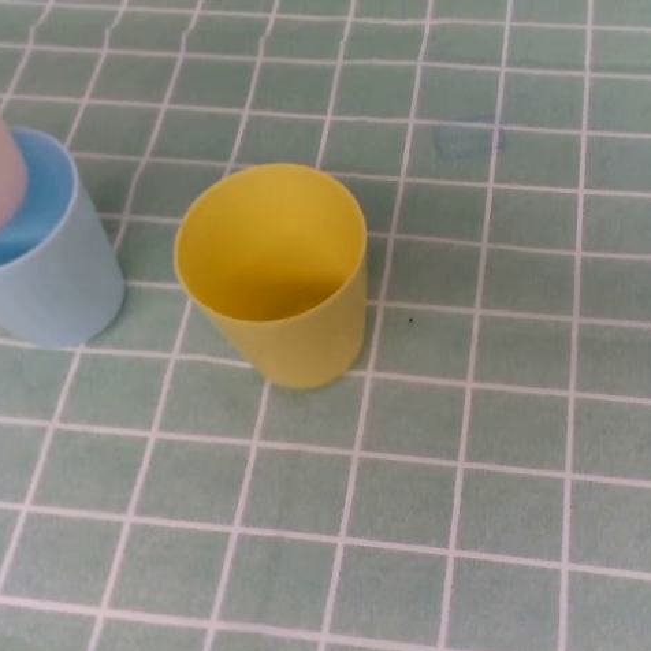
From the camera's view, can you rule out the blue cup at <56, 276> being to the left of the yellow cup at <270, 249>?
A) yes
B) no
B)

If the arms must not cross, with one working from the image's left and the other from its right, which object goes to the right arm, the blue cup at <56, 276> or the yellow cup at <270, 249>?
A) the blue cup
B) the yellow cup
B)

